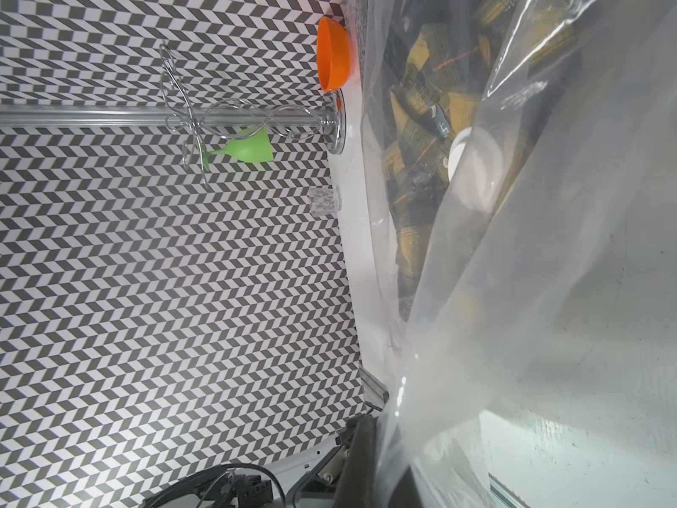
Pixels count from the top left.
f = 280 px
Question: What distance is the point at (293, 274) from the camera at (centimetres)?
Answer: roughly 82.3 centimetres

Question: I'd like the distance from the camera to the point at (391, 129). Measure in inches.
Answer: roughly 13.1 inches

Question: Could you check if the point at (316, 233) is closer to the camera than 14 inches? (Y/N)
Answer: N

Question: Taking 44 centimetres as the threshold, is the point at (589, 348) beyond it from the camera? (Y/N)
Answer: N

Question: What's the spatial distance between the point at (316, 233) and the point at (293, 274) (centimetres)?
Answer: roughly 13.1 centimetres

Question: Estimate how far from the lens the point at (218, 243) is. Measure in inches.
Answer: roughly 30.0 inches

